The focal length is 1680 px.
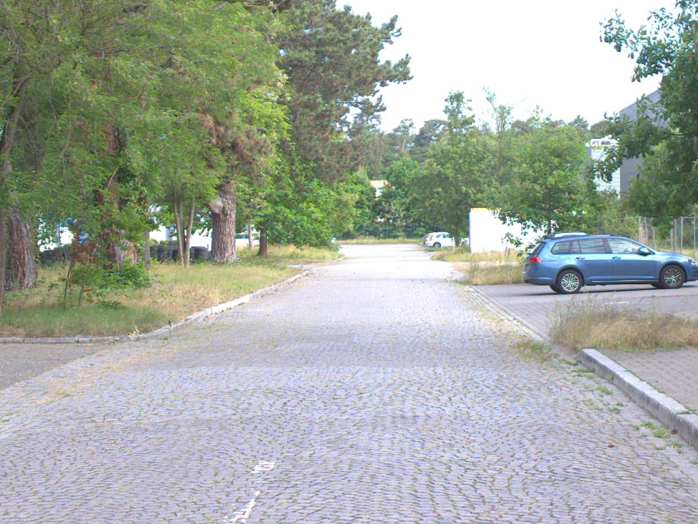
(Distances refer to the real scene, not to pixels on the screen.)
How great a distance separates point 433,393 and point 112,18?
10327 millimetres

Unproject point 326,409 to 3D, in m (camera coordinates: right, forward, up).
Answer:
(-0.19, 14.68, -1.27)

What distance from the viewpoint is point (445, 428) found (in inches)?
523

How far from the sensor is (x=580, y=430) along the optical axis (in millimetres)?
13573

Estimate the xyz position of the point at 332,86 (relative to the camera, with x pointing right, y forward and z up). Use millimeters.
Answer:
(-559, 58554, 6049)

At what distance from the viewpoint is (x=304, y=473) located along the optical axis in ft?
34.9

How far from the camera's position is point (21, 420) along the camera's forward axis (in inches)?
579

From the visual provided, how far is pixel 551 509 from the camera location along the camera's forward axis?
960cm

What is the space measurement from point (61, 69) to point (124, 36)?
56.4 inches

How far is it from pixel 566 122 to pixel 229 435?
4175cm

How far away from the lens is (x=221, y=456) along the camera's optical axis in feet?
38.0

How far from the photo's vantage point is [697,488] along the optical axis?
10731 mm

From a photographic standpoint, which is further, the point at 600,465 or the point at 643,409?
the point at 643,409

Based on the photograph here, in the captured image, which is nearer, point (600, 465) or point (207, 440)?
point (600, 465)

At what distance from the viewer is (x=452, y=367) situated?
19.2 meters

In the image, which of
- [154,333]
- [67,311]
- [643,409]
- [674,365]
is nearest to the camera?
[643,409]

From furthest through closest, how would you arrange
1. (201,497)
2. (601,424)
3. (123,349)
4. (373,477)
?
(123,349)
(601,424)
(373,477)
(201,497)

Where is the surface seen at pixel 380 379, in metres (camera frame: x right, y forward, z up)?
(0.33, 17.63, -1.22)

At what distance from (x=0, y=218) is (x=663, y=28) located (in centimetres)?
1318

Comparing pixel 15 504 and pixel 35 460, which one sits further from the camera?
pixel 35 460

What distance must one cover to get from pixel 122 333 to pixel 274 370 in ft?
25.1

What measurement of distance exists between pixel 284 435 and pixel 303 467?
1699 millimetres

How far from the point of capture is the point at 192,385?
1721 centimetres
